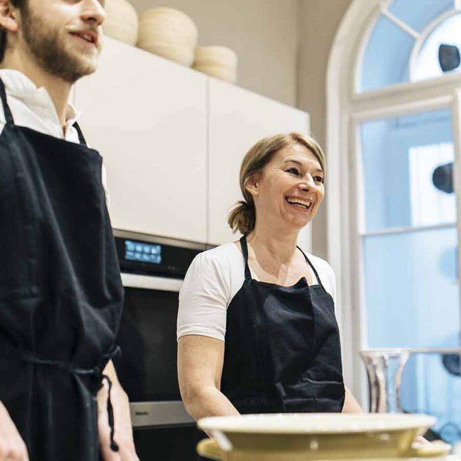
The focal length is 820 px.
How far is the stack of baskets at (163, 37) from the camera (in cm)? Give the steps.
Opposite edges: (137, 37), (198, 37)
Real size ≈ 21.8 cm
Size in the image = 198 - 137 = 61 px
Distance = focal length * real size / size in the image = 820 * 21.8 / 61 = 293.0 cm
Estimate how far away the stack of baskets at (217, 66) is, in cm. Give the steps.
Opposite edges: (192, 65), (237, 65)
Real size ≈ 17.4 cm
Size in the image = 237 - 192 = 45 px
Distance = focal length * real size / size in the image = 820 * 17.4 / 45 = 317.1 cm
